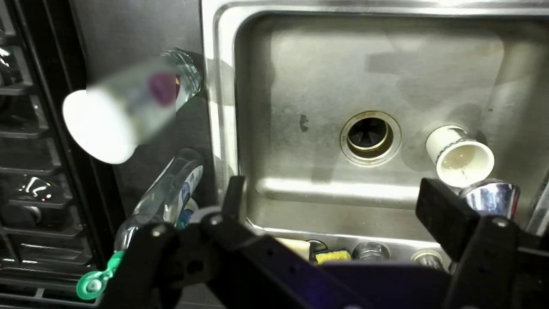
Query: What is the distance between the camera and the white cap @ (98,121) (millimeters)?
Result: 262 mm.
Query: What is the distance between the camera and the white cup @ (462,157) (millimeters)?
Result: 564 mm.
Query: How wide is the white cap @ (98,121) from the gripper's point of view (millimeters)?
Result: 51 mm.
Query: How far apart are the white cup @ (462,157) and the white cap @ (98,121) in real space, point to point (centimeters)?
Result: 57.1 cm.
